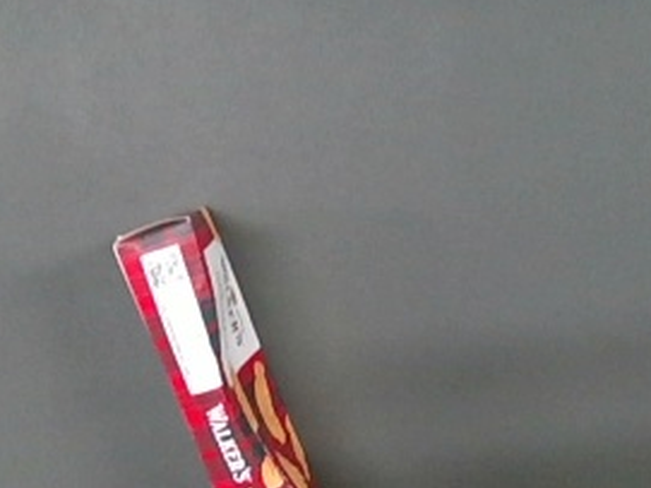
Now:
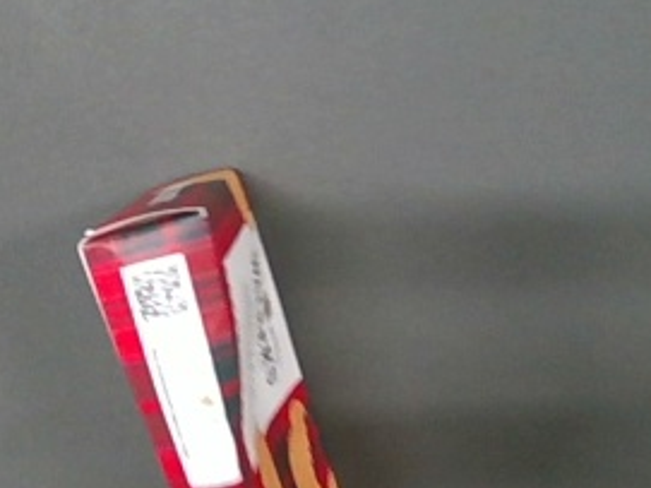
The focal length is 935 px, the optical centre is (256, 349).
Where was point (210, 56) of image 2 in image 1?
[184, 133]
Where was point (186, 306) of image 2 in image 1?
[181, 277]
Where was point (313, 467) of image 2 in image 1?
[273, 407]
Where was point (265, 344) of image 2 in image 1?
[233, 319]
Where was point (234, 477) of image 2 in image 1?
[218, 384]
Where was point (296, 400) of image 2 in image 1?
[257, 360]
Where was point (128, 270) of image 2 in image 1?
[145, 257]
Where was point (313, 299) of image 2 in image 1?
[264, 290]
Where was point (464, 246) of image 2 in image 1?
[362, 246]
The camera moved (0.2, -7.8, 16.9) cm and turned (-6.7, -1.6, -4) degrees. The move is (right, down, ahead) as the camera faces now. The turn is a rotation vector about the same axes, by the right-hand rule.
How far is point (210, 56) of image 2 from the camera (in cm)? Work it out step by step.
In image 1: (184, 133)
Lens distortion: small
With the camera's turn undone = (184, 133) rotated by (6.7, 1.6, 4) degrees = (228, 11)
Disparity in y = 11 - 56 = -45 px
Pixels from centre = 11 - 349 = -338 px
Depth = (focal length * move down - pixels from centre * move ahead) / disparity = (935 * (-7.8) - (-338) * 16.9) / (-45) = (-7293 - (-5712.2)) / (-45) = -1580.8 / (-45) = 35.1 cm
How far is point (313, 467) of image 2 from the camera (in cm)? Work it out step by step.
In image 1: (273, 407)
Lens distortion: small
With the camera's turn undone = (273, 407) rotated by (6.7, 1.6, 4) degrees = (299, 300)
Disparity in y = 300 - 467 = -167 px
Pixels from centre = 300 - 349 = -49 px
Depth = (focal length * move down - pixels from centre * move ahead) / disparity = (935 * (-7.8) - (-49) * 16.9) / (-167) = (-7293 - (-828.1)) / (-167) = -6464.9 / (-167) = 38.7 cm
